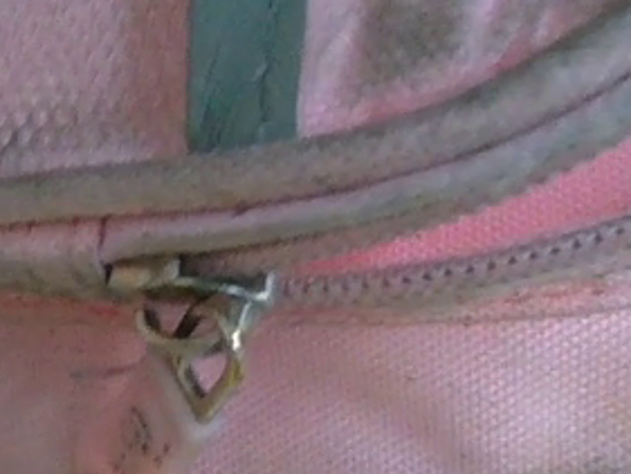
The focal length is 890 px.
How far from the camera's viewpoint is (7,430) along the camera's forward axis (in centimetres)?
10.2

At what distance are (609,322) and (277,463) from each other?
3.9 centimetres

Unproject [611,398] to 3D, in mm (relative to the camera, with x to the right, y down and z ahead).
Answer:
(29, 16, 92)

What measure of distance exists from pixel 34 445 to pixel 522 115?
2.57 inches

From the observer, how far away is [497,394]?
0.093m

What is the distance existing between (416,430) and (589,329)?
21 millimetres

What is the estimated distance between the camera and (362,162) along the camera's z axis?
8.0 cm

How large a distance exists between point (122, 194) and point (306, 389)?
3.2 cm

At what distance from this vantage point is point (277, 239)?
8.4 centimetres

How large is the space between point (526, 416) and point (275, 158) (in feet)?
0.121

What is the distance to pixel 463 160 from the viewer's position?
80 millimetres

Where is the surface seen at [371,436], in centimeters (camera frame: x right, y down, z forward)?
(0.6, 2.2, 10.1)

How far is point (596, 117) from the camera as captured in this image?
78 millimetres

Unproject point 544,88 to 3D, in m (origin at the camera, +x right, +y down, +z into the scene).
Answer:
(0.019, -0.012, 0.078)

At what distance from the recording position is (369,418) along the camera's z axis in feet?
0.330

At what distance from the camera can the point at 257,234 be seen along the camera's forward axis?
84 millimetres

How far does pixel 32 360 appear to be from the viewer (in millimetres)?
103
